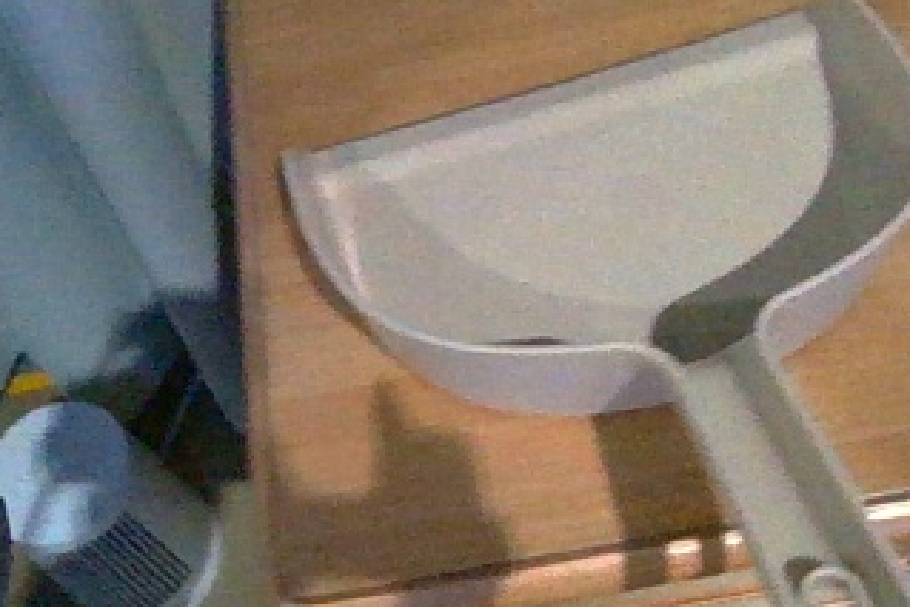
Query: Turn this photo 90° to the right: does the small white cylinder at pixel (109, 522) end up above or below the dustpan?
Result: above
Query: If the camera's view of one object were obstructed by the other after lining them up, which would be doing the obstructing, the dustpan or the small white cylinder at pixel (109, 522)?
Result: the dustpan
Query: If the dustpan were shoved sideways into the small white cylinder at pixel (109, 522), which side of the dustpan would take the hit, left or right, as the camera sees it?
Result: left
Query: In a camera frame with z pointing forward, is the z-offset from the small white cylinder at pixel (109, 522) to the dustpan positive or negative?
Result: negative
